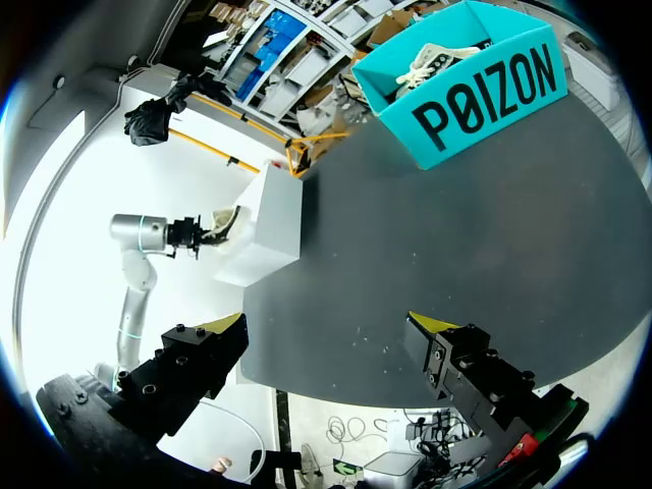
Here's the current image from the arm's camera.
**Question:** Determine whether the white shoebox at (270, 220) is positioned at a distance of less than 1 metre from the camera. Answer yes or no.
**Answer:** yes

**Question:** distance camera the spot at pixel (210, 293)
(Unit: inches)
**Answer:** Seen from the camera, the spot at pixel (210, 293) lies at a depth of 55.3 inches.

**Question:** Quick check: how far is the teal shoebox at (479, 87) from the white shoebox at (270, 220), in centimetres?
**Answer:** The Euclidean distance from the teal shoebox at (479, 87) to the white shoebox at (270, 220) measures 55.2 centimetres.

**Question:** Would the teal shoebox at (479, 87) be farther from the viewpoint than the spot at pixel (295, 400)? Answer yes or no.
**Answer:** no

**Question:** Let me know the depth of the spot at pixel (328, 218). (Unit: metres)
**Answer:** Relative to the camera, the spot at pixel (328, 218) sits at a depth of 0.542 metres.

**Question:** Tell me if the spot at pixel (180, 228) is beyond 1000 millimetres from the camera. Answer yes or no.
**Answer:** no

